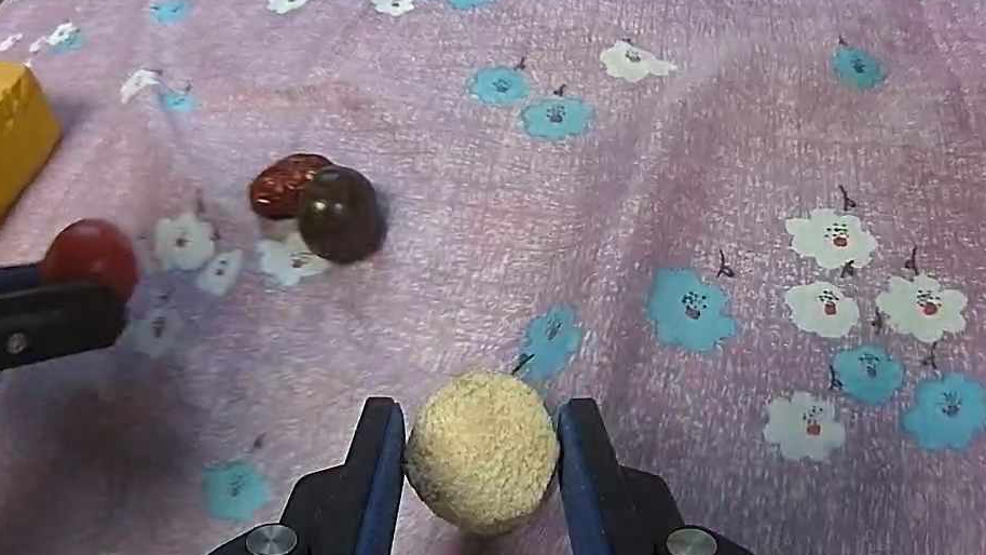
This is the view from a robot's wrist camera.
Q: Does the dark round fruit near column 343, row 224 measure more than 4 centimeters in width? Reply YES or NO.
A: NO
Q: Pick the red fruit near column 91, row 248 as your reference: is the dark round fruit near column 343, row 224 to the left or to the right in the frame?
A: Right
